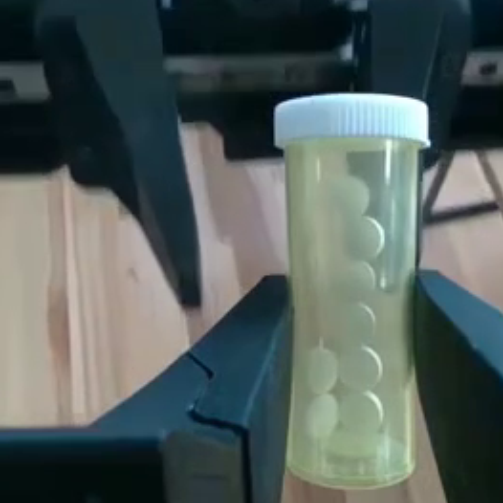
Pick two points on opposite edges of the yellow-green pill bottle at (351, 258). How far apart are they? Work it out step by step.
True span ≈ 6.4 cm
Edges: (351, 94), (351, 488)
Apparent span = 488 - 94 = 394 px
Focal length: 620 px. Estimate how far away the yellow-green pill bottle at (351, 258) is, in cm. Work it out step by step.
Depth = focal length · true span / apparent span = 620 · 6.4 / 394 = 10.1 cm
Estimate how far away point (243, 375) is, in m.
0.07
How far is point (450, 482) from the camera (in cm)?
8.4
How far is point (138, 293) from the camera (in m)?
0.48
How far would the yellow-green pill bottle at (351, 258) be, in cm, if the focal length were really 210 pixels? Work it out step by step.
Depth = focal length · true span / apparent span = 210 · 6.4 / 394 = 3.4 cm
